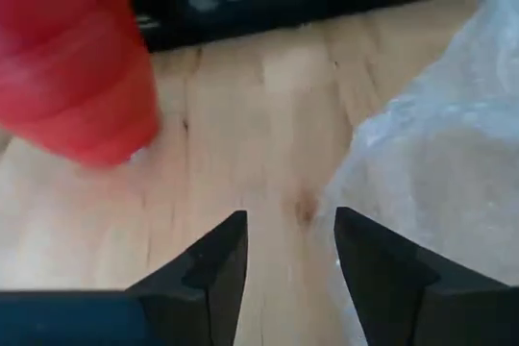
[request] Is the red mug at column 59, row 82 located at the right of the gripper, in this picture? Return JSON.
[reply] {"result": false}
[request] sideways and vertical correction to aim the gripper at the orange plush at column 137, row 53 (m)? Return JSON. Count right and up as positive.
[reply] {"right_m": null, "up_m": null}
